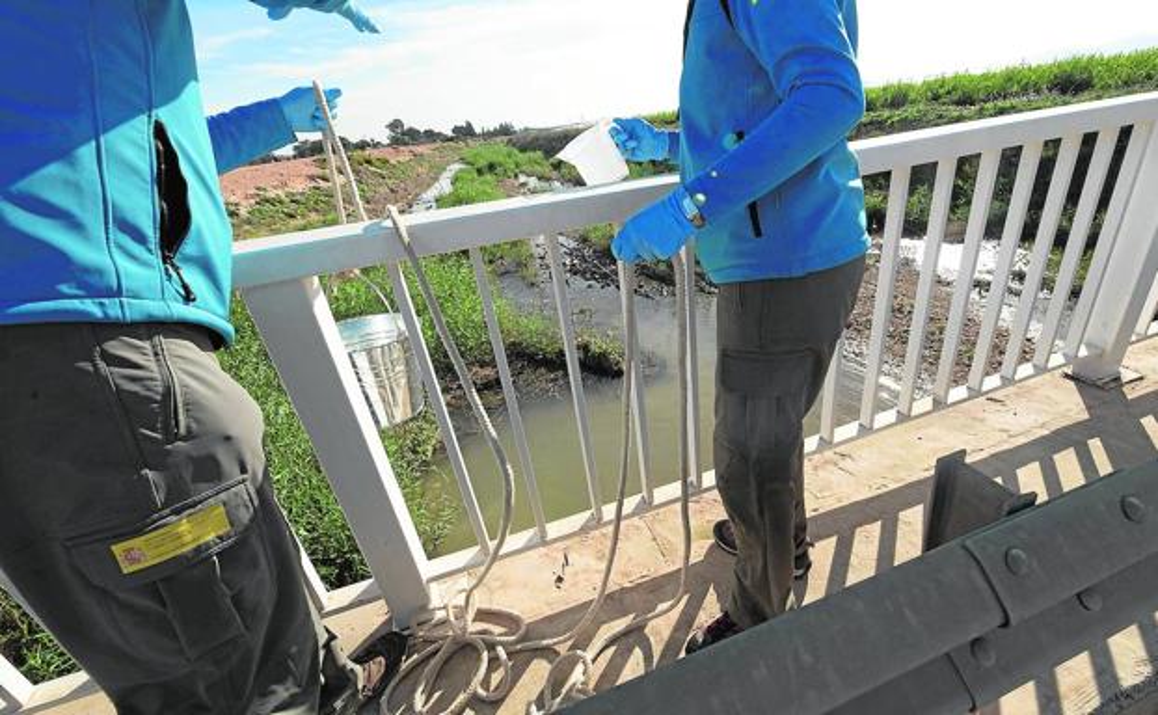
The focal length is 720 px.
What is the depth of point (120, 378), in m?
0.94
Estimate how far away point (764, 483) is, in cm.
129.4
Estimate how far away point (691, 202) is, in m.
1.08
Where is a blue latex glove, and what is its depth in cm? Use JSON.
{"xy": [654, 231], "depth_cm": 113.7}
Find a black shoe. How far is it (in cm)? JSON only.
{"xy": [728, 546], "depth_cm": 175.5}
